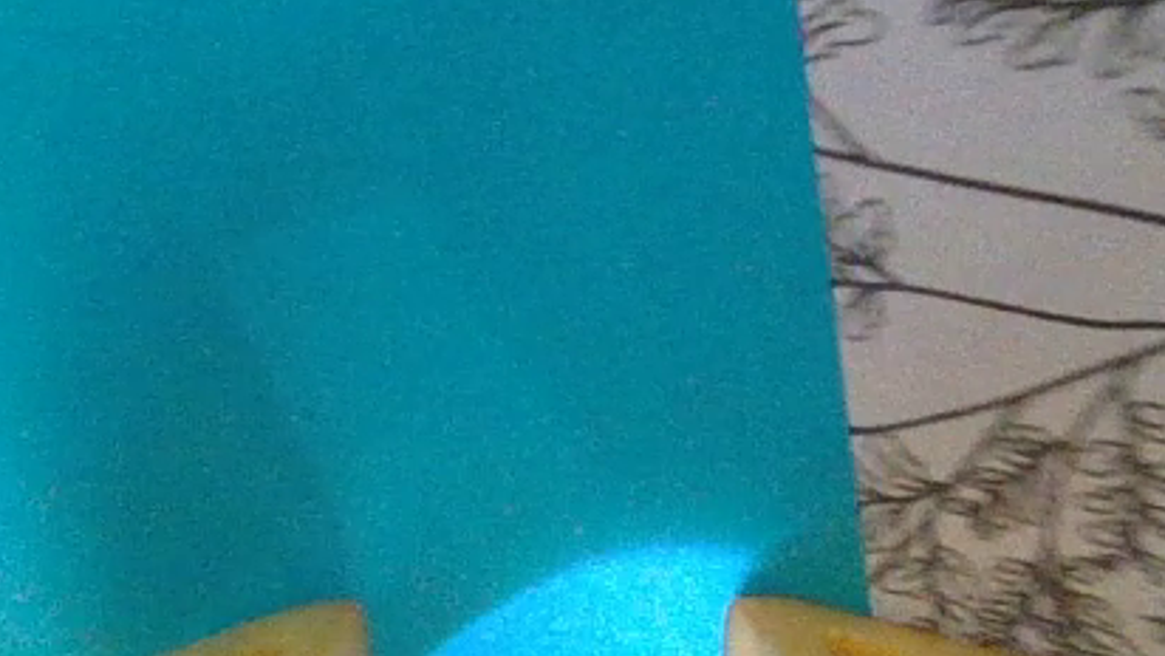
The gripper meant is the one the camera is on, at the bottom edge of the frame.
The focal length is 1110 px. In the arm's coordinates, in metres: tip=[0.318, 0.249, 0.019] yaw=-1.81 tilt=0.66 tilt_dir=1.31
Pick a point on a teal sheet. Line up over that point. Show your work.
Teal sheet: at (227, 173)
Where the gripper would land: (559, 651)
Error right in the picture ≈ -0.026 m
Error up in the picture ≈ 0.040 m
Picture right, in the arm's axes = (cos(yaw), sin(yaw)) = (cos(-1.81), sin(-1.81)) = (-0.237, -0.972)
Picture up, in the arm's axes = (-sin(yaw), cos(yaw)) = (0.972, -0.237)
Move = error right · picture right + error up · picture up = -0.026 · (-0.237, -0.972) + 0.040 · (0.972, -0.237) = (0.045, 0.016) m
Target = tip + move = (0.318, 0.249) + (0.045, 0.016) = (0.363, 0.265) m
Distance to move = √(0.045² + 0.016²) = 0.048 m
Lined up already (within 0.02 m)? 0.048 ≥ 0.02, so no
